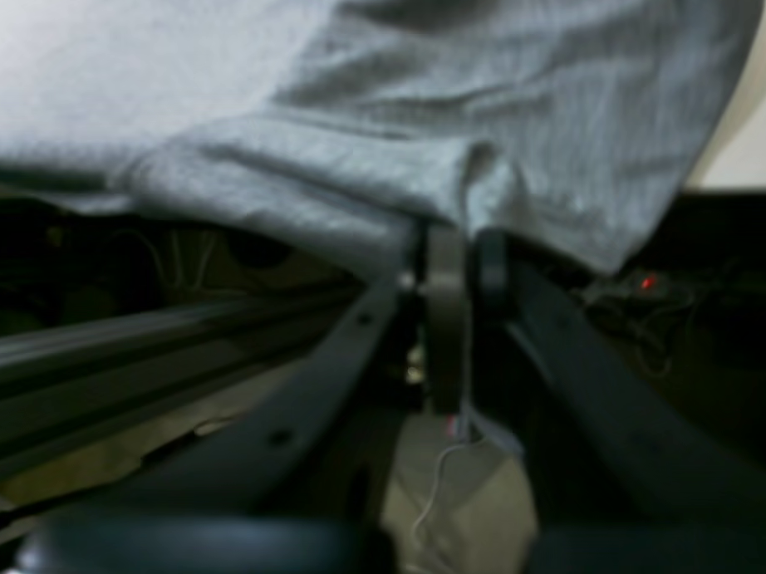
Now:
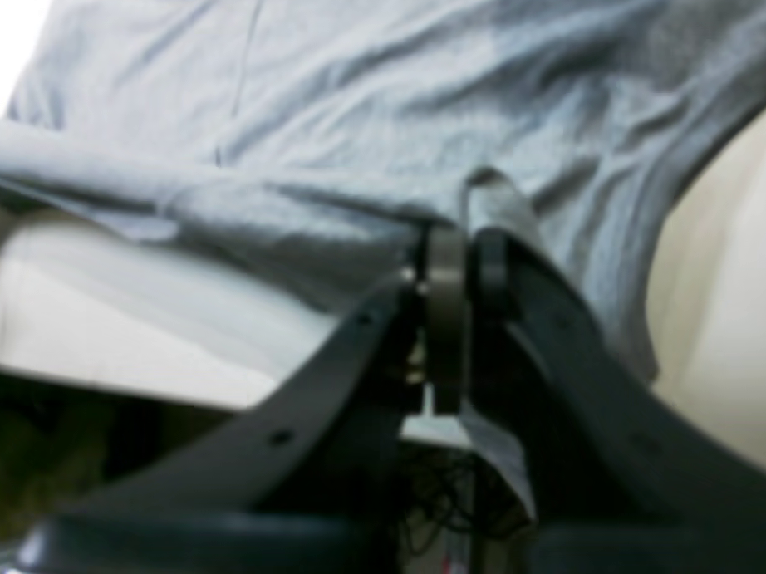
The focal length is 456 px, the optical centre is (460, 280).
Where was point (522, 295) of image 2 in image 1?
on the gripper
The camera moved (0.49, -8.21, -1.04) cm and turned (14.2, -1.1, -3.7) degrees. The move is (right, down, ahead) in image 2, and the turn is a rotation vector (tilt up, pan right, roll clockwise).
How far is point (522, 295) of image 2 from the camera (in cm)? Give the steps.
In image 1: it moves with the camera, so can't triangulate
Depth by eye ≈ 9.1 cm
